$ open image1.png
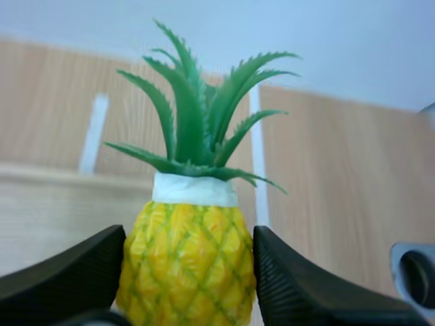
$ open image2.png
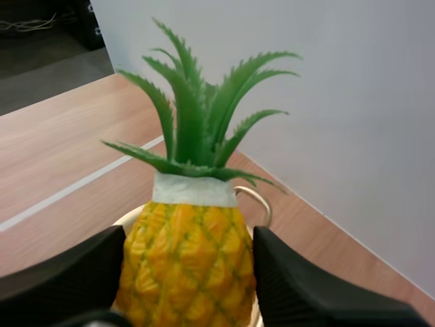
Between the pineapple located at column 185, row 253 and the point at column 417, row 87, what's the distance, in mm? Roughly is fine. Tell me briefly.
Approximately 206 mm.
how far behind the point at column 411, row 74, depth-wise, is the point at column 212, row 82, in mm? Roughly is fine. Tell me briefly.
Looks like 197 mm.
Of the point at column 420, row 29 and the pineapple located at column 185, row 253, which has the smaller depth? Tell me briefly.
Should be the pineapple located at column 185, row 253.
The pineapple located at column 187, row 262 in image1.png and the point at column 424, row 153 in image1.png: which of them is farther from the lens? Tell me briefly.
Looks like the point at column 424, row 153 in image1.png.
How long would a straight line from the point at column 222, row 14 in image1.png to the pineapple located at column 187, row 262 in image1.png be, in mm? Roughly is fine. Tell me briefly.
roughly 226 mm
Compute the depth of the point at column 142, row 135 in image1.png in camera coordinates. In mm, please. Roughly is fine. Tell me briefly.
Approximately 260 mm.
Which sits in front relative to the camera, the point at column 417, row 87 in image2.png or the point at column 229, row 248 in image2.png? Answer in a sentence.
Pretty sure it's the point at column 229, row 248 in image2.png.
